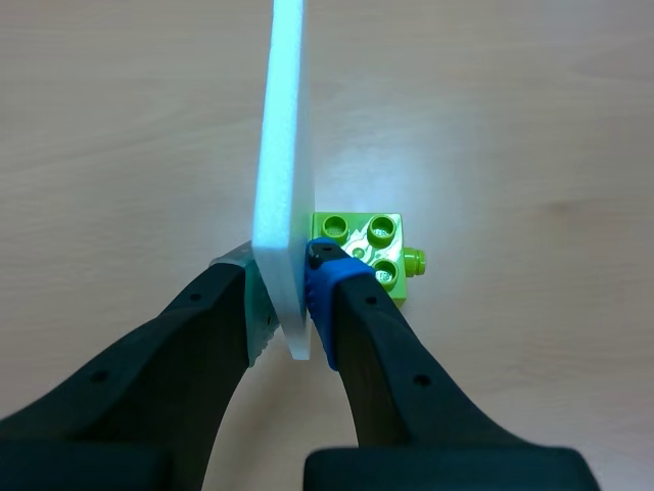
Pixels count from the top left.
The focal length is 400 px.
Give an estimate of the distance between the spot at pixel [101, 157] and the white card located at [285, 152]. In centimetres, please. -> approx. 14.9 centimeters
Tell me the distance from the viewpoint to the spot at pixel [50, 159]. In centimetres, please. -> approx. 18.7 centimeters
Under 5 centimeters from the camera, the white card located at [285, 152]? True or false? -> false
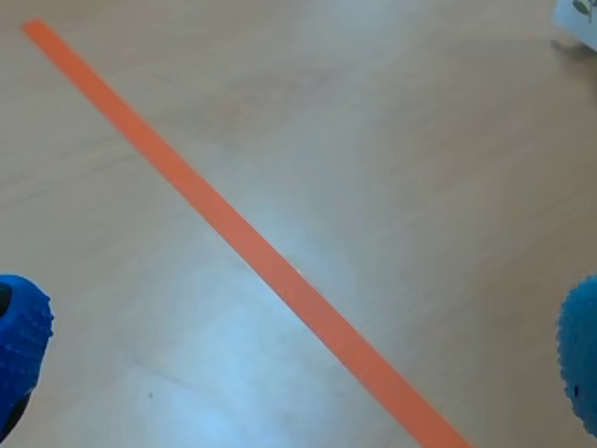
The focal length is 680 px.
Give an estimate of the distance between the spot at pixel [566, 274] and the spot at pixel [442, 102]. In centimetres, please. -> approx. 15.5 centimeters
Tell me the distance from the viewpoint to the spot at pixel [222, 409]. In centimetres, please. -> approx. 32.1 centimeters
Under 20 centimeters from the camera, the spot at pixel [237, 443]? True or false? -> false
